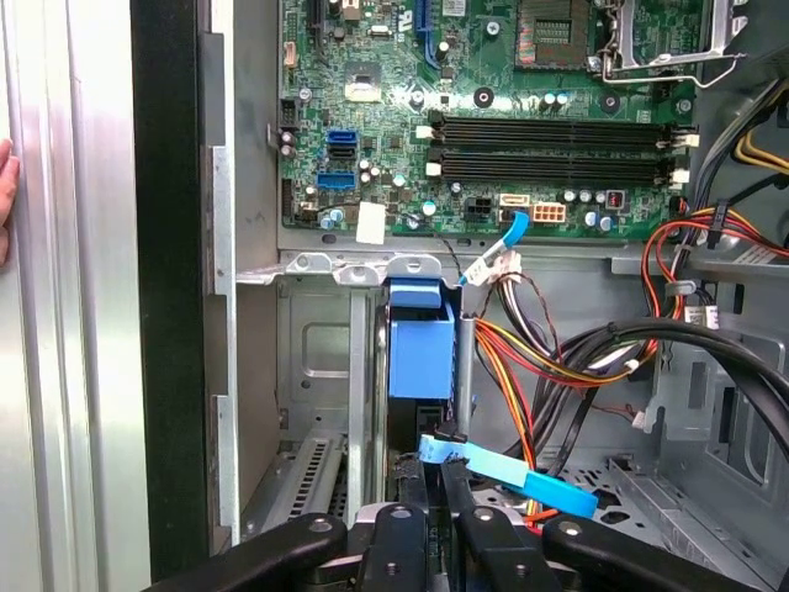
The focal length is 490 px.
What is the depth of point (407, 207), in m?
0.297
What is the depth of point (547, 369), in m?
0.249
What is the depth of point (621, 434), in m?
0.329
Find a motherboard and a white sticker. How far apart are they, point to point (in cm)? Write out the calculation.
Motherboard: at (459, 114), depth ≈ 29.2 cm
White sticker: at (371, 227), depth ≈ 24.5 cm
Difference in the image plane ≈ 9.1 cm
Depth difference = 29.2 − 24.5 = 4.7 cm
Distance = √(difference in the image plane² + depth difference²) = √(9.1² + 4.7²) = 10.2 cm
